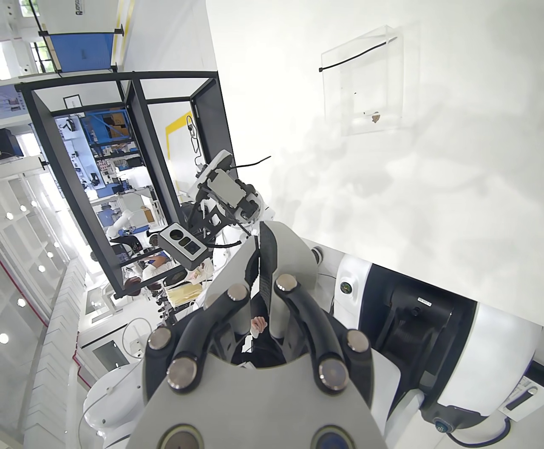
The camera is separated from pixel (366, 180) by 0.33 m.
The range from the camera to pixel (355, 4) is 0.25 m.
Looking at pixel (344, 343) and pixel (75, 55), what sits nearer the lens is pixel (344, 343).
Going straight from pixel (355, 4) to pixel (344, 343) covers 0.39 m.
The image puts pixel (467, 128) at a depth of 0.21 m.
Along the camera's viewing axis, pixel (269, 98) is 0.43 m out.
